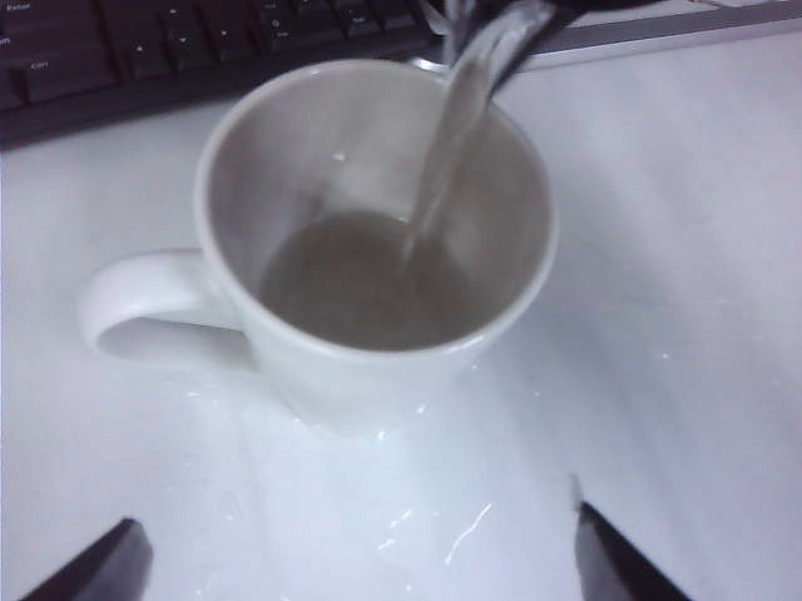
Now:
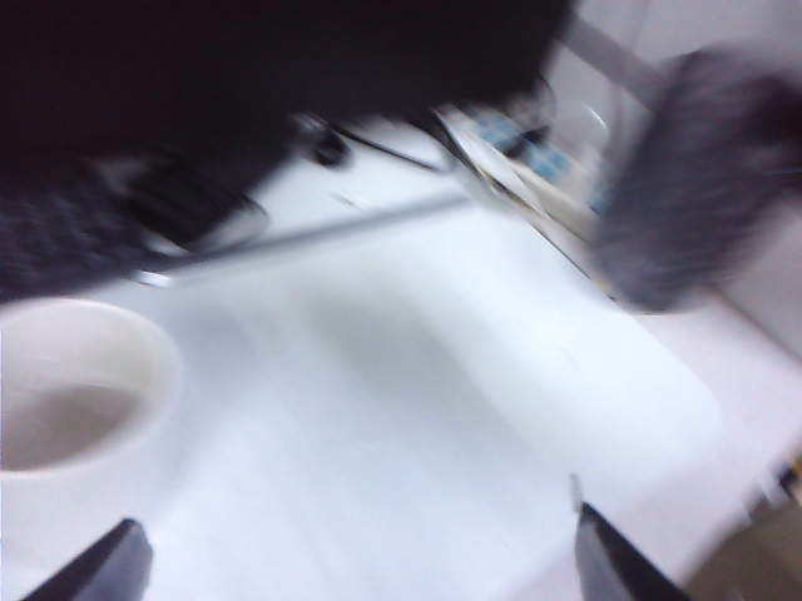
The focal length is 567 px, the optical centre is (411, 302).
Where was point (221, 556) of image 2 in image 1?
[497, 455]
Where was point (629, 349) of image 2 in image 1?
out of view
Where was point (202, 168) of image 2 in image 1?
out of view
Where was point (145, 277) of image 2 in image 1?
[417, 66]
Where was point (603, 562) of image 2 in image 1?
on the gripper
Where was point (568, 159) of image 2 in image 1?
out of view
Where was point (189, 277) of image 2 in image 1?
hidden
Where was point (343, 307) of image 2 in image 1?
[665, 148]
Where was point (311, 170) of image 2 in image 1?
out of view
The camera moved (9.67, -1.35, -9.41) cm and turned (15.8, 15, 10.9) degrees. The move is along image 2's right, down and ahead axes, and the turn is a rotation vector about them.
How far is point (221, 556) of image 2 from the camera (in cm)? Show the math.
Match in image 1: (497, 455)
Lens distortion: small
Without the rotation = (497, 455) rotated by (-15.8, -15, -10.9) degrees = (395, 630)
Disparity in x = 395 - 221 = 174 px
Pixels from centre = 395 - 411 = -16 px
Depth = (focal length × move right - pixels from centre × move ahead) / disparity = (567 × 9.67 - (-16) × (-9.41)) / 174 = (5482.89 - 150.56) / 174 = 5332.33 / 174 = 30.6 cm
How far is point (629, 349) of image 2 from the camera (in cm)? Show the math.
Match in image 1: out of view, so can't triangulate
Estimated depth ≈ 50.8 cm
